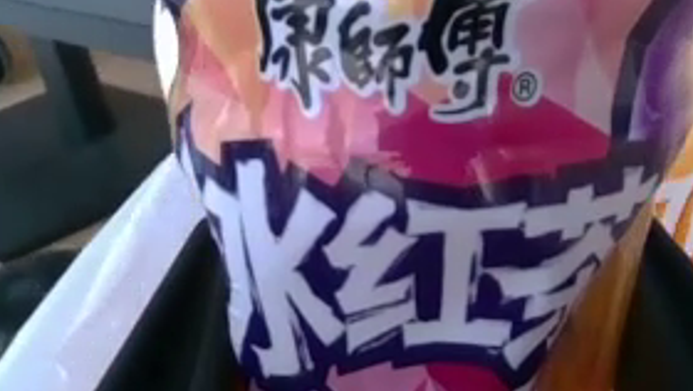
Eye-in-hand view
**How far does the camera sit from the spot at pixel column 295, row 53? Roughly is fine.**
It's about 7cm away.

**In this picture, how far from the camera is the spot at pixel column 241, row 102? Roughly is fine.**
Close to 8cm.

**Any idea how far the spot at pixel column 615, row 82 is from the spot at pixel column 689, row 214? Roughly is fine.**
roughly 10cm

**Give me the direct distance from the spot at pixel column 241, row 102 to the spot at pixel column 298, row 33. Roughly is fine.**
It's about 1cm.

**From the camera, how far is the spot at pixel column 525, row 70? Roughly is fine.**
7cm.

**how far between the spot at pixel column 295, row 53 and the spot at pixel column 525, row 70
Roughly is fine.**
Looks like 2cm.

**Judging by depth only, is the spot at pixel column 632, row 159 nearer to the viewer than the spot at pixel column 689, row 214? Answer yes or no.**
Yes

